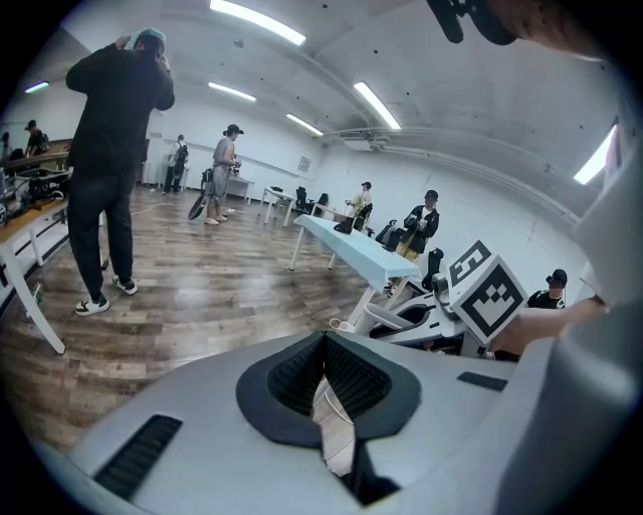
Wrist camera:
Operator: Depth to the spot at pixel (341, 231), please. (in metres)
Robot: Approximately 1.565 m.
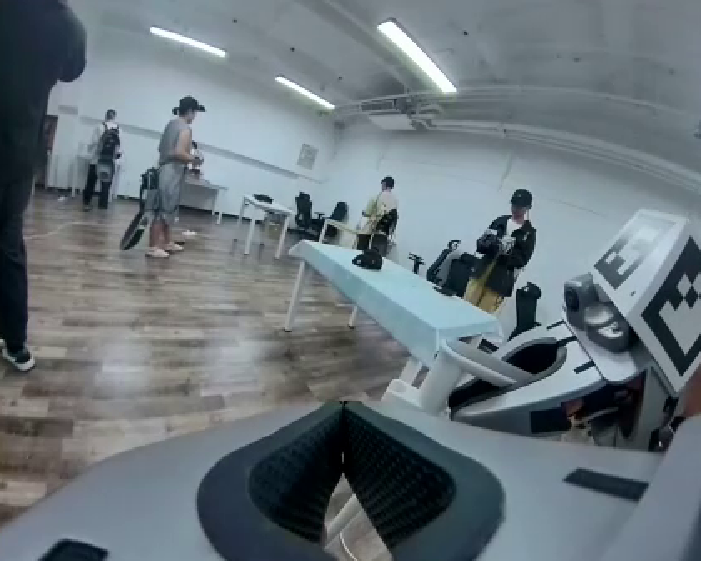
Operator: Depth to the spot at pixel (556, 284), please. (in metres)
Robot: Approximately 2.669 m.
